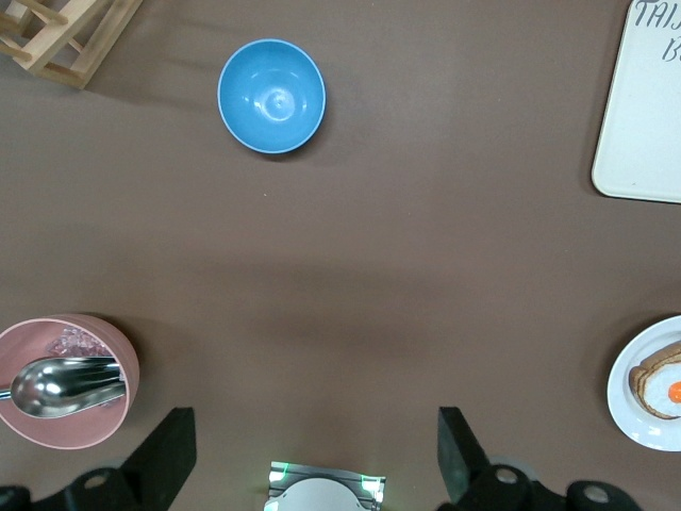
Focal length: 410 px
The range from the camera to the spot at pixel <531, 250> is 0.60 metres.
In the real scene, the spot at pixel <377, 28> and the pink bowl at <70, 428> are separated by 0.72 metres, point to point.
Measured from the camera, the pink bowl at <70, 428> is 0.61 metres away.
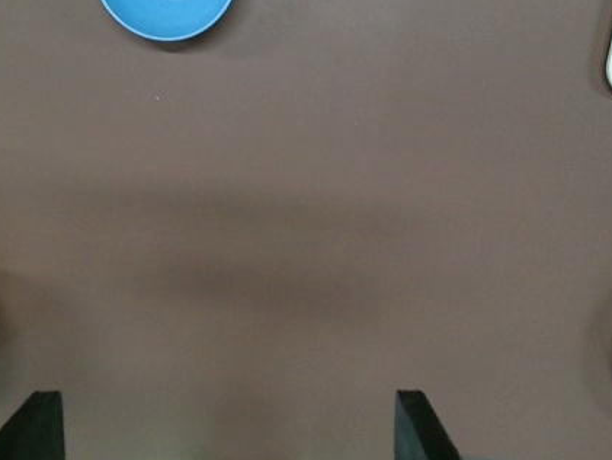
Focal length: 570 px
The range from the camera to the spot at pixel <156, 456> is 0.69 metres.
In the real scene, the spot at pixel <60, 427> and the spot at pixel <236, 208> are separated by 0.46 metres, point to point.
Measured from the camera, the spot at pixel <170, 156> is 0.58 metres away.
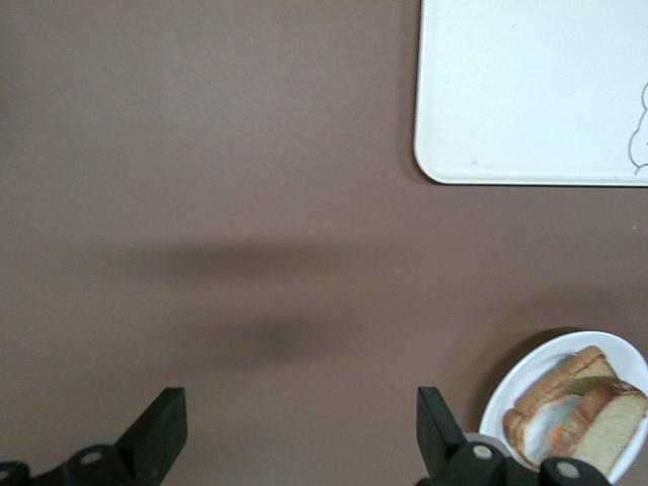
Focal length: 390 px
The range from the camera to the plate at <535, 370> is 0.43 metres.
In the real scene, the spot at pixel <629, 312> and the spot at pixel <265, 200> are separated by 0.44 metres, point to point.
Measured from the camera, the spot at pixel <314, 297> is 0.36 metres away.
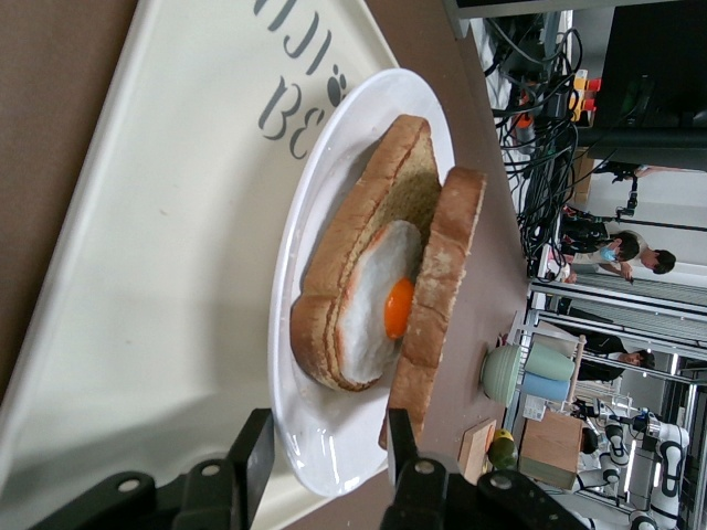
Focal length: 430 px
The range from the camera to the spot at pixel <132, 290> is 0.14 metres.
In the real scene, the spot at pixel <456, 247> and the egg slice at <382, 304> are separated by 0.05 metres, point to point.
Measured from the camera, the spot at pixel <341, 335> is 0.21 metres away.
